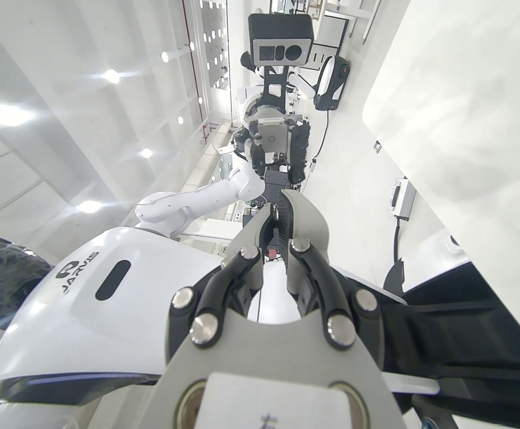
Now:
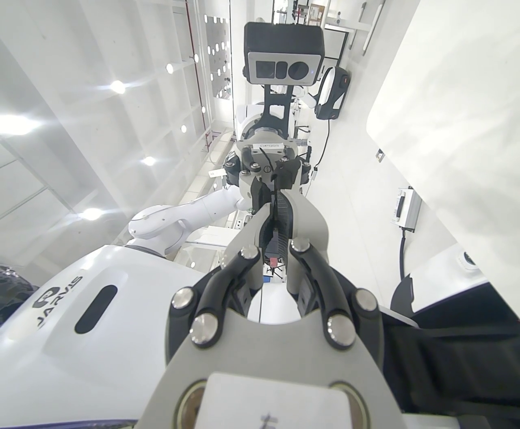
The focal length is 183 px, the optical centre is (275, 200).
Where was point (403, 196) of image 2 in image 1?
[398, 186]
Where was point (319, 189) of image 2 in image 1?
[318, 181]
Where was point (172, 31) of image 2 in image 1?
[166, 18]
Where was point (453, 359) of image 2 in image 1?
[438, 331]
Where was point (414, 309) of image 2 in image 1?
[404, 290]
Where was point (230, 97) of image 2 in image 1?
[228, 87]
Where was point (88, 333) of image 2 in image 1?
[107, 300]
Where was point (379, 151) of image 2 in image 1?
[377, 142]
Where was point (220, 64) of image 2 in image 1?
[217, 53]
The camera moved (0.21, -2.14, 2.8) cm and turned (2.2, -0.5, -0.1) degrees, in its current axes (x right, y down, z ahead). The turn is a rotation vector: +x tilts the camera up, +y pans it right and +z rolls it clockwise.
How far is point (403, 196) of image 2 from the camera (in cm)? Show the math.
Same point in image 1: (398, 186)
Lens distortion: small
Corrected for the turn = (398, 186) rotated by (-2.2, 0.5, 0.1) degrees = (400, 193)
Shift in x = 400 − 403 = -3 px, too small to triangulate
Estimated depth ≈ 115.7 cm
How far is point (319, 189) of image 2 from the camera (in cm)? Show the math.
Same point in image 1: (318, 181)
Lens distortion: small
Corrected for the turn = (318, 181) rotated by (-2.2, 0.5, 0.1) degrees = (320, 188)
Shift in x = 320 − 319 = 1 px, too small to triangulate
Estimated depth ≈ 320.0 cm
